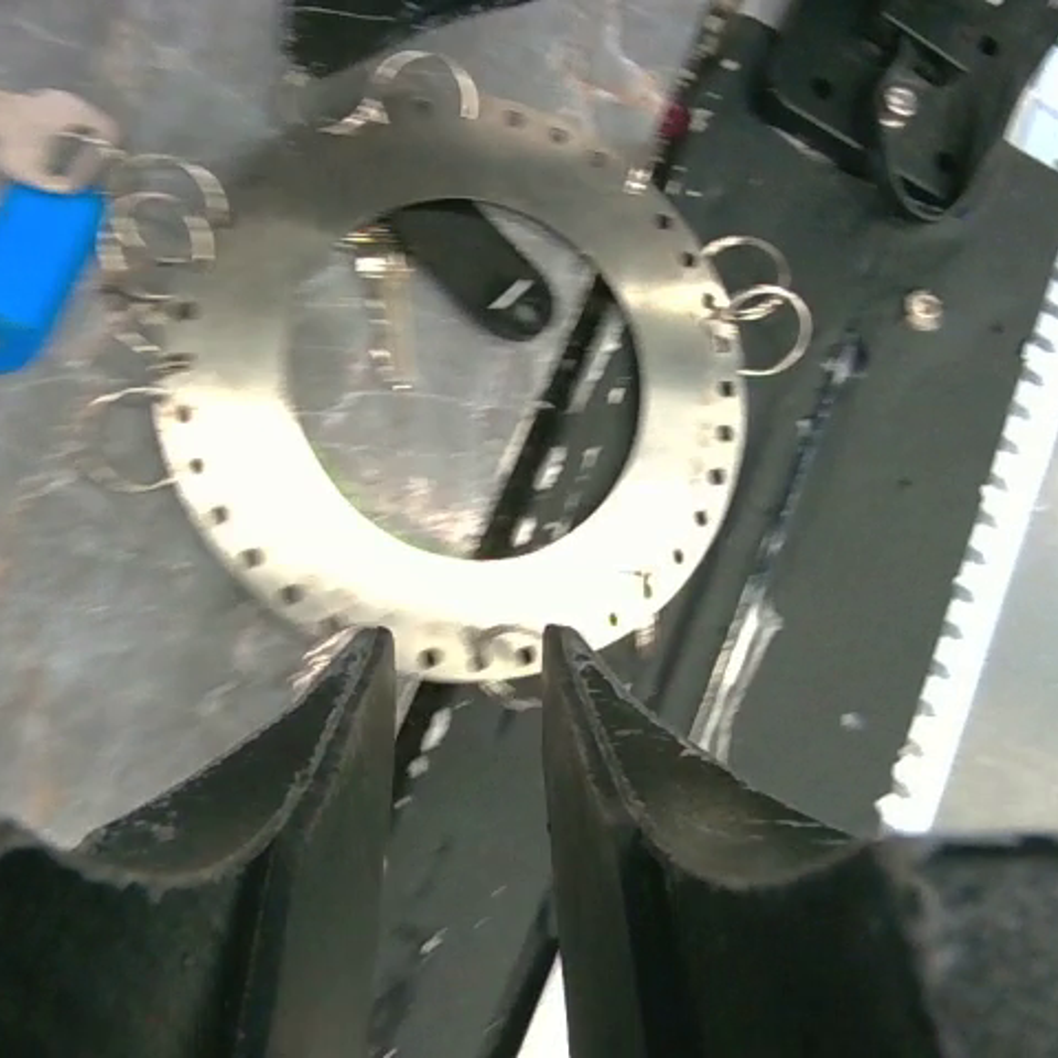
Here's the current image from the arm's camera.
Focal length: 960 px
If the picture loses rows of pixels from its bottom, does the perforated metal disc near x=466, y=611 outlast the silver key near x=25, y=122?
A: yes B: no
B

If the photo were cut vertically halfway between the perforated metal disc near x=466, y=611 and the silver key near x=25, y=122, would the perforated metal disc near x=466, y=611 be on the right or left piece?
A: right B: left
A

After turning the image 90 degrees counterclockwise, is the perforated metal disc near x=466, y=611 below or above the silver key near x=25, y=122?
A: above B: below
A

